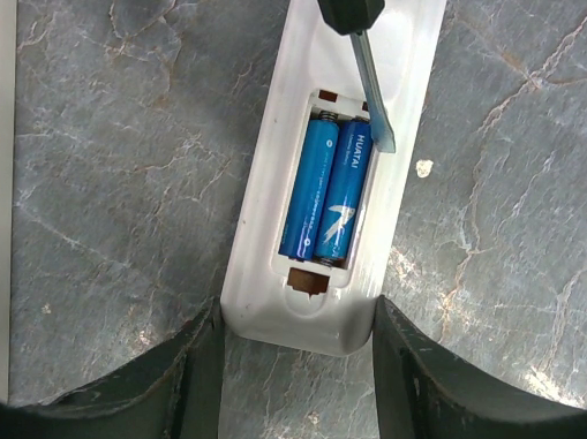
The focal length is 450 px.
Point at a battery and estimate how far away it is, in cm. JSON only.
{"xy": [320, 143], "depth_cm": 13.9}
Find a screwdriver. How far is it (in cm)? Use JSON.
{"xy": [351, 0], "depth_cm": 9.0}
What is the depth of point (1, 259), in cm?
13.4
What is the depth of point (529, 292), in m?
0.173
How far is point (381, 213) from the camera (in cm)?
14.3
